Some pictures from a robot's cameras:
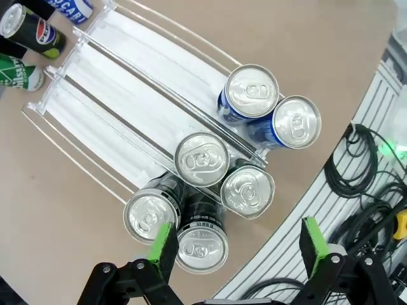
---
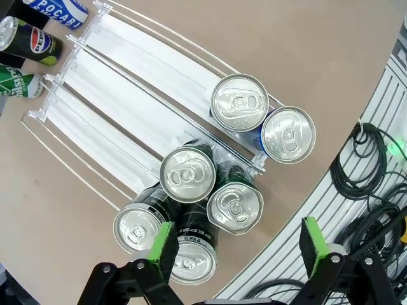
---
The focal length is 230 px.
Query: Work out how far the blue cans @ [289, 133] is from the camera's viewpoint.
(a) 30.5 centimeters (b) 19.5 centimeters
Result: b
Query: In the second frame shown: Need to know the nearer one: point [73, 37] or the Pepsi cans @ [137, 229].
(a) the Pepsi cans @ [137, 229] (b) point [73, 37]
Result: a
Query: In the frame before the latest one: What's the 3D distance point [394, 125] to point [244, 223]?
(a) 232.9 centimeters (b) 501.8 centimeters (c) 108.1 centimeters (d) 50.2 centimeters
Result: d
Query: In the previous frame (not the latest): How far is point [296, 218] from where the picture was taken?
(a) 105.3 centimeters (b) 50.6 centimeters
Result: b
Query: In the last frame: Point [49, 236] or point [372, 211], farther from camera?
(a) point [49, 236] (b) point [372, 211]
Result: b
